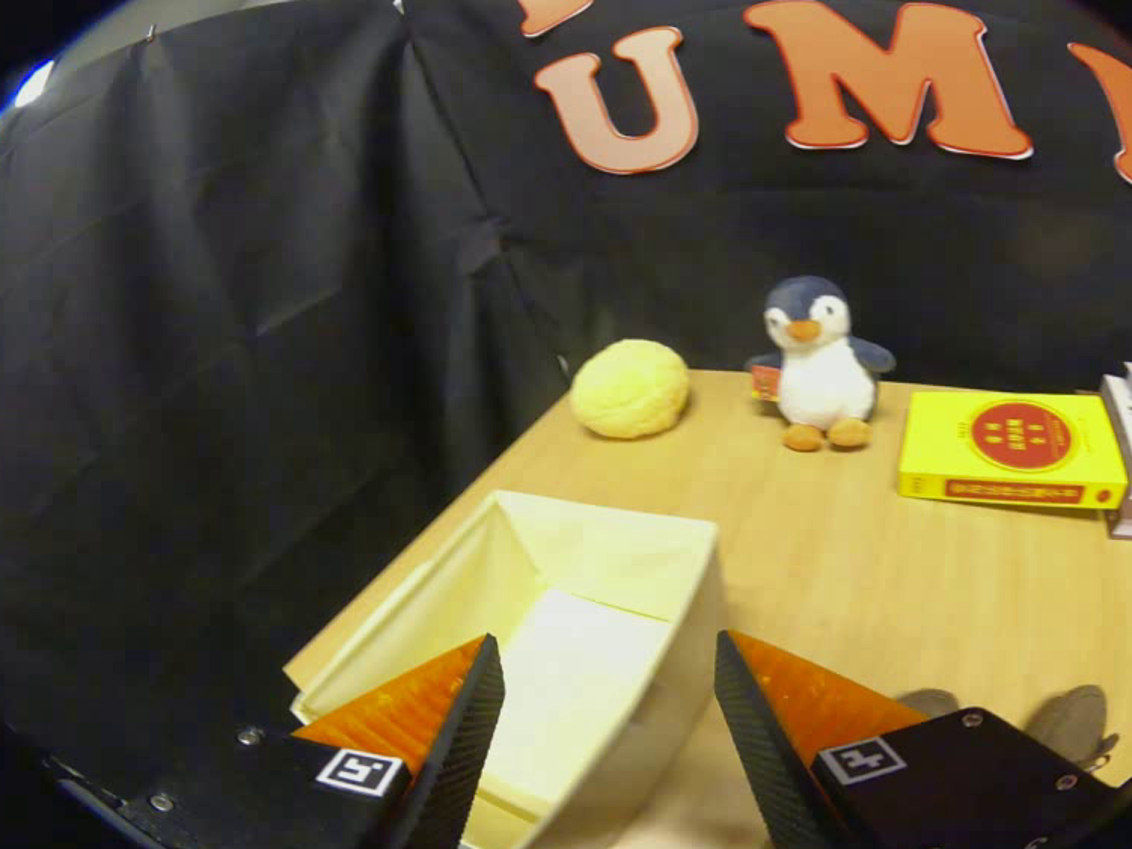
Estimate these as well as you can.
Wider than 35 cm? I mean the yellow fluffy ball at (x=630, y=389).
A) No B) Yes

A

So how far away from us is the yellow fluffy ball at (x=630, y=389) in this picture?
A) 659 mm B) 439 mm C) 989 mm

A

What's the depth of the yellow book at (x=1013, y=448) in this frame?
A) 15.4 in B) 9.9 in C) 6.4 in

A

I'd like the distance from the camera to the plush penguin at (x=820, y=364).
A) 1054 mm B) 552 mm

B

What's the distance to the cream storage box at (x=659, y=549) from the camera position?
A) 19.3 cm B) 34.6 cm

B

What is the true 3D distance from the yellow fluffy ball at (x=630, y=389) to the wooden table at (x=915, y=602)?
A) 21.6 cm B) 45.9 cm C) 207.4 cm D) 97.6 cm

B

